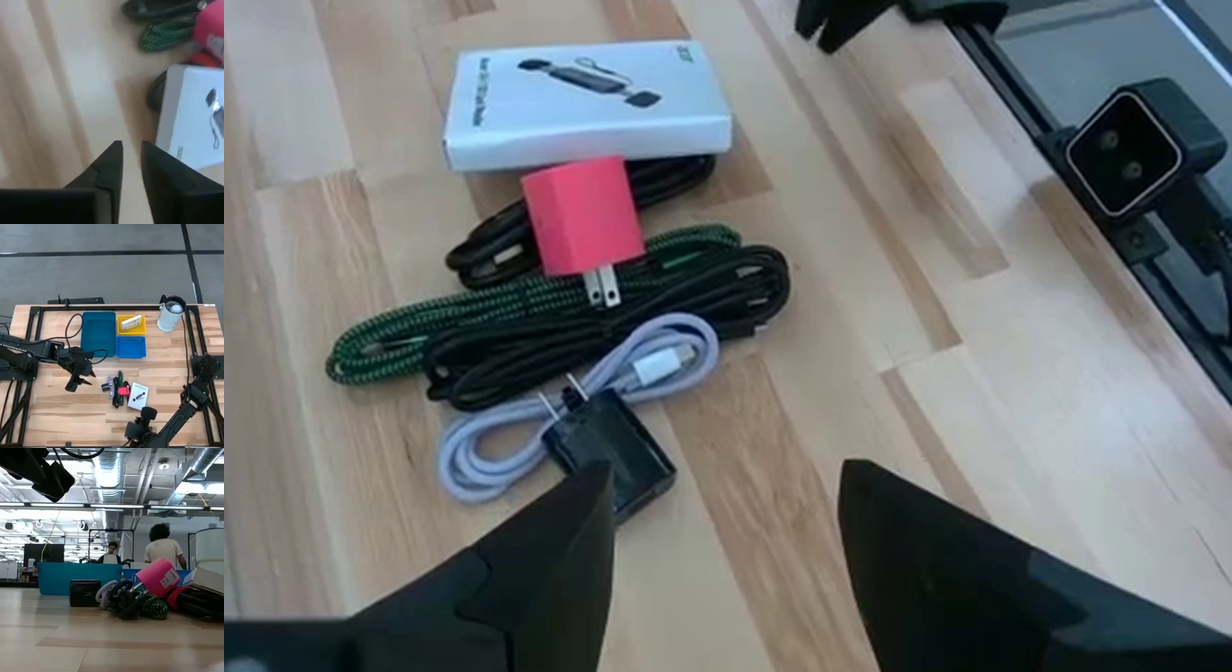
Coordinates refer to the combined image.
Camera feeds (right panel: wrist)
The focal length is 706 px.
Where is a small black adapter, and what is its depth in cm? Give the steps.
Pixel: (603, 443)
Edges: (572, 412), (649, 502)
Span in pixels = √((649 − 572)² + (502 − 412)²) = 118 px
Physical span ≈ 4.1 cm
Distance from the camera = focal length × physical span ÷ span in pixels = 706 × 4.1 ÷ 118 = 24.5 cm
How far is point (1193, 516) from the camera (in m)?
0.281
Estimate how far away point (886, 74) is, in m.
0.368
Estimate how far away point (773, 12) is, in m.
0.381
